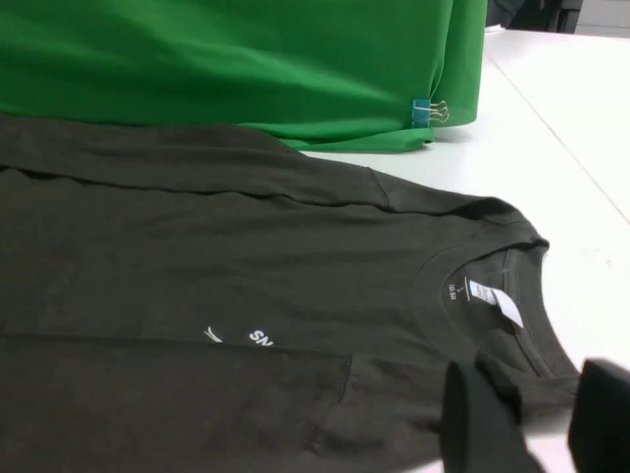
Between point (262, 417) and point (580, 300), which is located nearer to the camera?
point (262, 417)

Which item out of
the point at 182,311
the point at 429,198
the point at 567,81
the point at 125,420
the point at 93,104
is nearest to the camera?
the point at 125,420

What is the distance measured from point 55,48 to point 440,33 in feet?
1.356

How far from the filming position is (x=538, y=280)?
0.481m

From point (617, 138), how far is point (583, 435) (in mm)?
780

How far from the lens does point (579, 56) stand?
115.0 cm

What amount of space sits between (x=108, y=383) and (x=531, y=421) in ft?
0.826

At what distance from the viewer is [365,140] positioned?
0.692m

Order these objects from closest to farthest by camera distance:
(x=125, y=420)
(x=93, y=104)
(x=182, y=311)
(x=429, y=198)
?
(x=125, y=420) → (x=182, y=311) → (x=429, y=198) → (x=93, y=104)

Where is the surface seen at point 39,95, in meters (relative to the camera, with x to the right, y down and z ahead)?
(-0.310, -0.158, 0.675)

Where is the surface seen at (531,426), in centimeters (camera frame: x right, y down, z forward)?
(12.8, 11.3, 35.2)

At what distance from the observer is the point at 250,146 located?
65.6 cm

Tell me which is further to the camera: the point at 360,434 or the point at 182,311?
the point at 182,311

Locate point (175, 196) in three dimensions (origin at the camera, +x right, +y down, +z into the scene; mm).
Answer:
(-131, -38, 562)

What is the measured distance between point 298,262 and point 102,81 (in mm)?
348

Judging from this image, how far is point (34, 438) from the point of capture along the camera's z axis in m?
0.314

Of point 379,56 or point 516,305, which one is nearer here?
point 516,305

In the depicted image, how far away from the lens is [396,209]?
0.560 metres

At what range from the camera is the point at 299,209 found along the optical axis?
0.549m

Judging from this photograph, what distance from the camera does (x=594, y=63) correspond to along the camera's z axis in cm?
110.6

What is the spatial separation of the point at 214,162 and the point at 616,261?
15.49 inches

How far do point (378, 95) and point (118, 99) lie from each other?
0.295 meters

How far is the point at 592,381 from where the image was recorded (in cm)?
9.8
